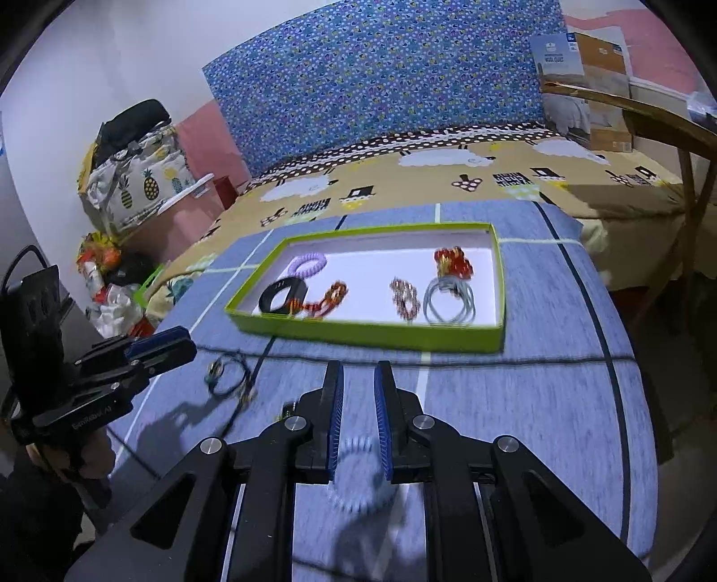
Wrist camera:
the spot at <213, 292> distance to camera - 40 cm
distance camera to the spot at <503, 342> - 19 cm
the spot at <291, 107> depth from viewpoint - 115 cm
the spot at <255, 304> depth (from camera) - 33 cm
camera-to-spot at <393, 523> distance - 12 cm
the spot at <399, 90> z distance from camera - 103 cm
